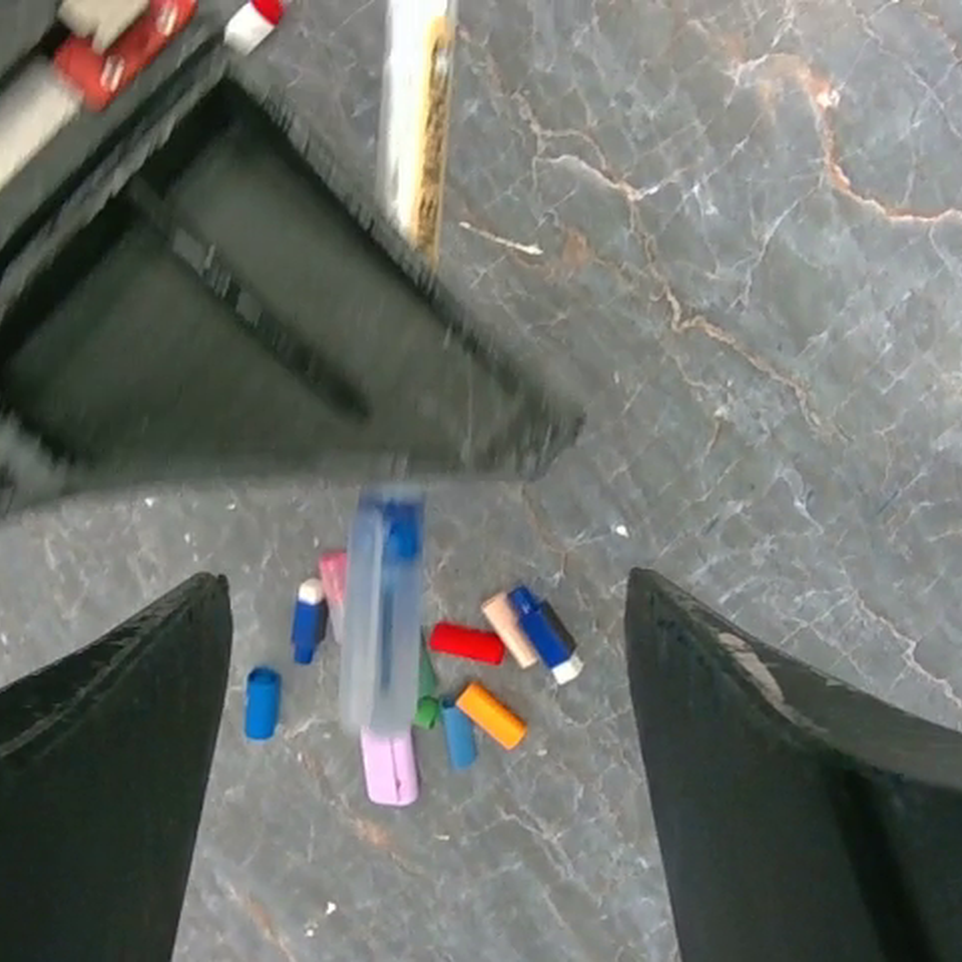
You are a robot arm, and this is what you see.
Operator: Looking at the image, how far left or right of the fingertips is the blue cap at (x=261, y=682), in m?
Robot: Left by 0.08 meters
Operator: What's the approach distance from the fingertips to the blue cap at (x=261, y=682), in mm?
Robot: Approximately 106 millimeters
